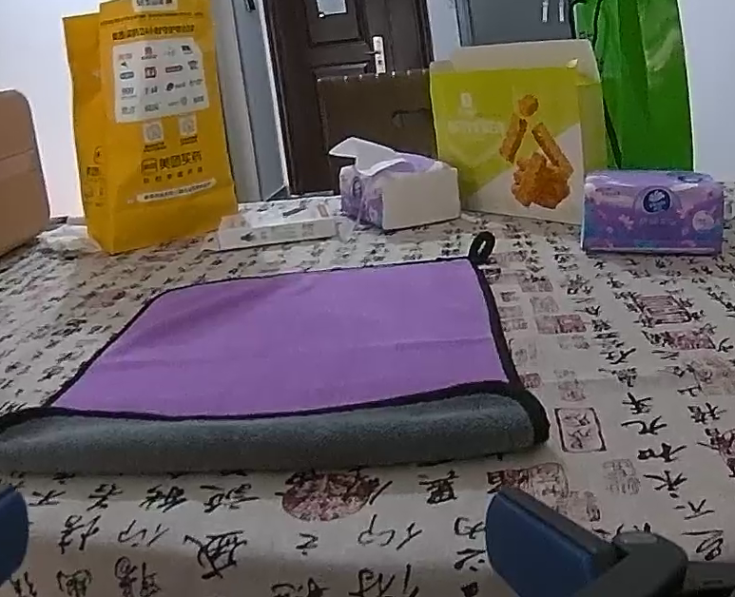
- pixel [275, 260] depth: 72.0 centimeters
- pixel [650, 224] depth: 61.0 centimeters
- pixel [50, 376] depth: 47.7 centimeters
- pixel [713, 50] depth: 141.5 centimeters
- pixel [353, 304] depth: 55.7 centimeters
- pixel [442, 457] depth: 33.4 centimeters
